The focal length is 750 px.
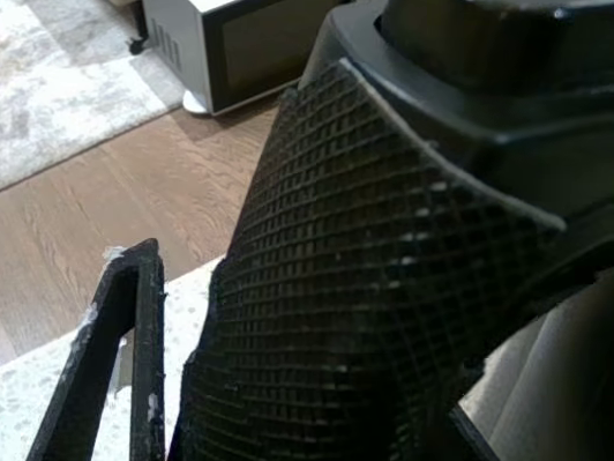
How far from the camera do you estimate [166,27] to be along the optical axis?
1725 millimetres

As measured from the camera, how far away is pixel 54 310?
54.55 inches

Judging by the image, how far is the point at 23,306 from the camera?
139.2 centimetres

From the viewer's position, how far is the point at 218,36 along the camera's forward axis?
1.566 metres

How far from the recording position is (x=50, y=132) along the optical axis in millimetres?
1753

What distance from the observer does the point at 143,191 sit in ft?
5.255

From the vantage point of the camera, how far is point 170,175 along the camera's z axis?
64.28 inches

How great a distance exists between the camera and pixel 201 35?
1552 millimetres

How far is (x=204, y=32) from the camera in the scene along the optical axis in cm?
154.4
